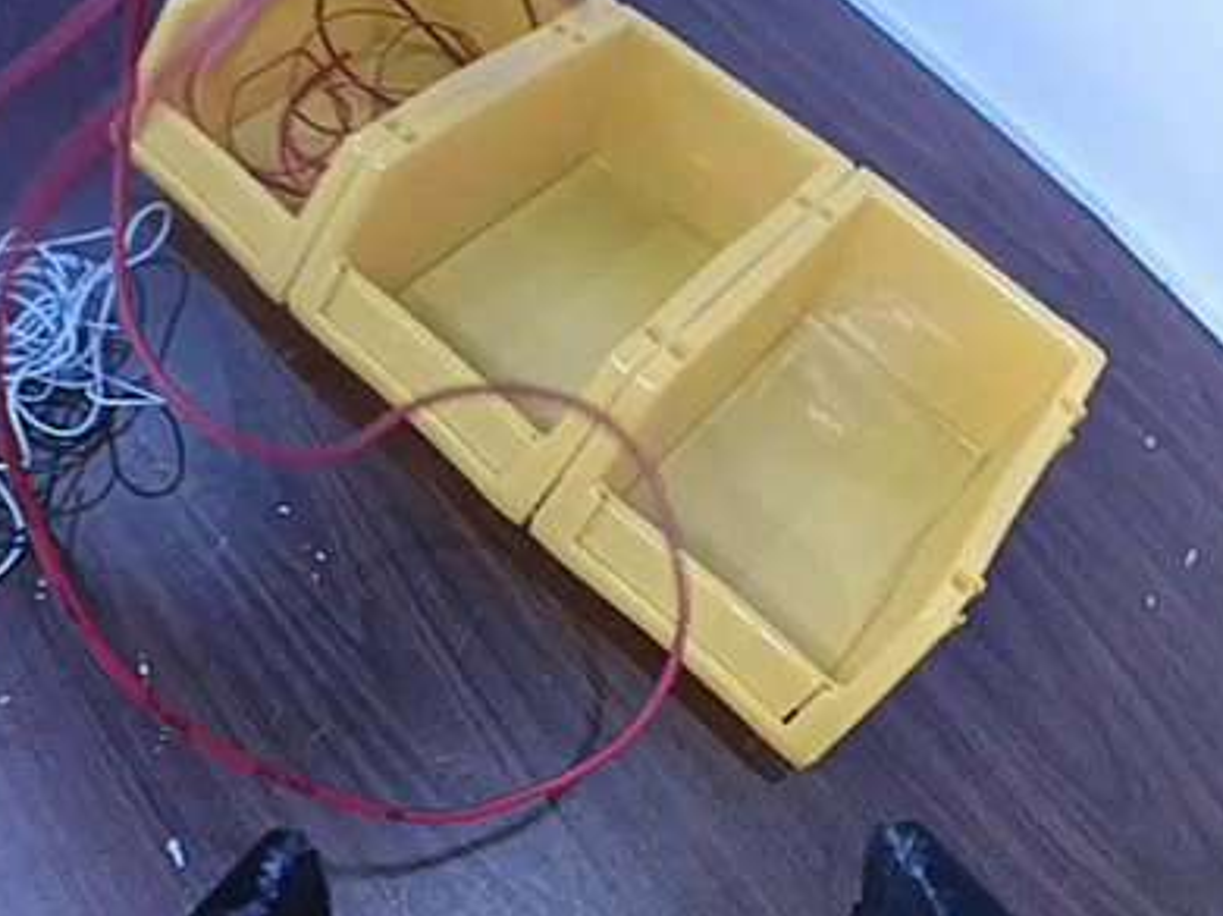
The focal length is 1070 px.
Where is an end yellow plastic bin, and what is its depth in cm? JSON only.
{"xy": [857, 415], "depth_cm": 41.9}
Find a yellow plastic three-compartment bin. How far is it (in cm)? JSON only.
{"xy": [584, 214], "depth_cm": 45.8}
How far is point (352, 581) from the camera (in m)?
0.348
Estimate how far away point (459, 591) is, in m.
0.352
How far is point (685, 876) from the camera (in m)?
0.304
